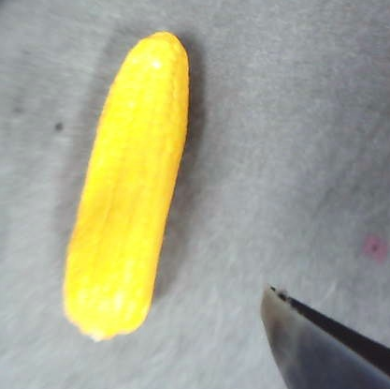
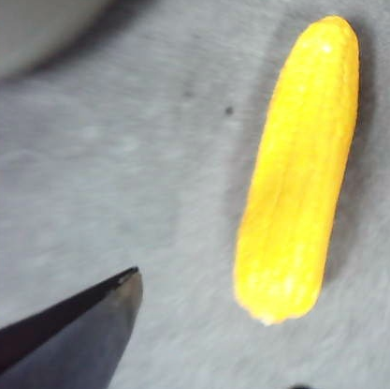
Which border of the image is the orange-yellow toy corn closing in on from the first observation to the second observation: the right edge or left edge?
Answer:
Right edge
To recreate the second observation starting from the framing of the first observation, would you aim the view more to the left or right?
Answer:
Left
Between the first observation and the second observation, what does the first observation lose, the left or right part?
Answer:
Left
